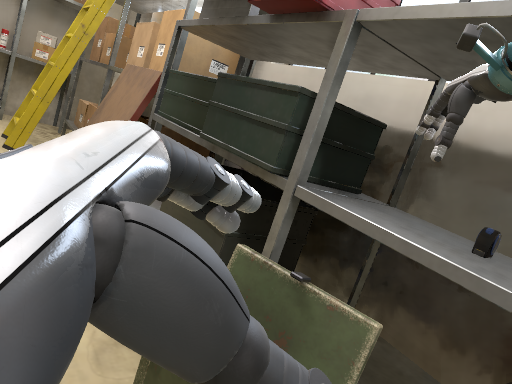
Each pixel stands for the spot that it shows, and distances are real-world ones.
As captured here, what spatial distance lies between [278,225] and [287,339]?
309 mm

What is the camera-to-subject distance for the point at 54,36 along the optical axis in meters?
4.276

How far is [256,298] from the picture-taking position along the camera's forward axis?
1013 mm

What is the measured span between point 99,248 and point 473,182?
1.446 metres

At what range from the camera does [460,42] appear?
0.455m

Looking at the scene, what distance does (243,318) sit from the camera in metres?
0.098

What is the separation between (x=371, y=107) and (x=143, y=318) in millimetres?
1742

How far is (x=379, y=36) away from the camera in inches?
41.90

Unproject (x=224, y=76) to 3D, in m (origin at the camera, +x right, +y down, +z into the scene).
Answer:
(-0.116, -0.424, 1.442)

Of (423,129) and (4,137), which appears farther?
(4,137)

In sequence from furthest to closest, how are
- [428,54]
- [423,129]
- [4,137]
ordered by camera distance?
[4,137] > [428,54] > [423,129]

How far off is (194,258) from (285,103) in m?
1.092

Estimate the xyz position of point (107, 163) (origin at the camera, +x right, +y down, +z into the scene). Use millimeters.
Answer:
(-36, -7, 95)

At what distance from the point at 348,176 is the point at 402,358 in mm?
598

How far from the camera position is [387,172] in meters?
1.582

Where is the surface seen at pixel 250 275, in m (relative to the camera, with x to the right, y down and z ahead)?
(-0.015, 0.220, 1.036)

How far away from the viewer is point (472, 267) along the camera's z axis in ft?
2.411

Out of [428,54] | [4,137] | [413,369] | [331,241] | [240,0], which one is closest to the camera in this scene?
[428,54]

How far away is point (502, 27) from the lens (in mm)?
760

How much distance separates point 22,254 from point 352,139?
4.186 ft

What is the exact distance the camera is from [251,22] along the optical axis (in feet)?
4.621

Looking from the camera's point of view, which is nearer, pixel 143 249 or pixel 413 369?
pixel 143 249

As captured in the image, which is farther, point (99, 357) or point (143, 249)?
point (99, 357)
